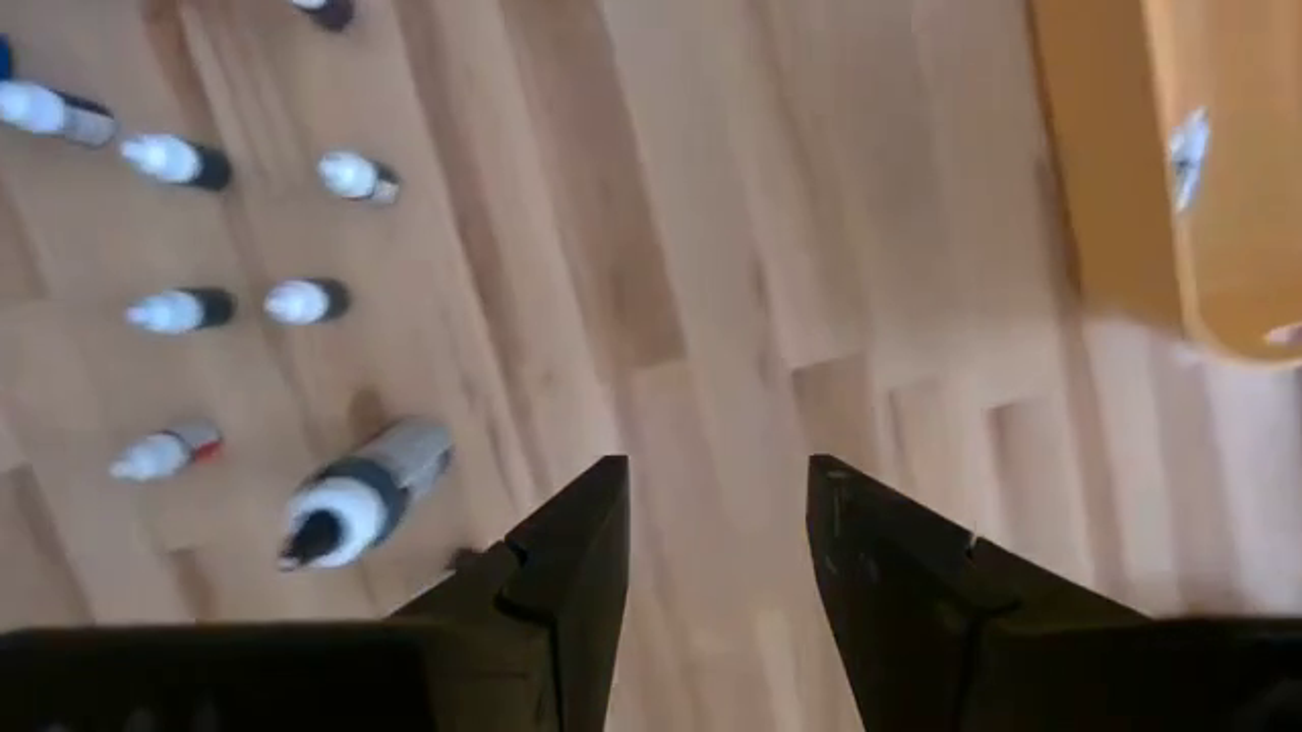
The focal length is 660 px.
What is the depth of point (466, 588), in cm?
6.3
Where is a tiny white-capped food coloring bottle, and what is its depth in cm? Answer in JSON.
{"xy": [178, 446], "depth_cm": 27.9}
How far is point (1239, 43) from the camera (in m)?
0.30
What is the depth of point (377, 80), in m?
0.28
